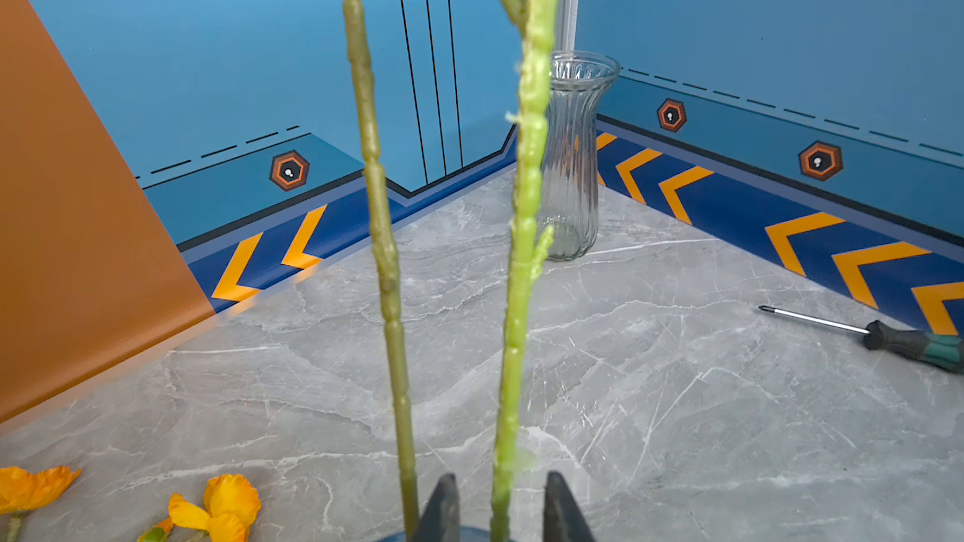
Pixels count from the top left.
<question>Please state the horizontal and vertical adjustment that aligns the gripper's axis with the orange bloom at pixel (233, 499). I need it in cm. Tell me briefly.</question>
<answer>You'd move 19.2 centimeters left and 19.5 centimeters down.</answer>
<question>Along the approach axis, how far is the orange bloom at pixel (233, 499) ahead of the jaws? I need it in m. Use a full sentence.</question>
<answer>The axial distance from the jaws to the orange bloom at pixel (233, 499) is 0.138 meters.</answer>
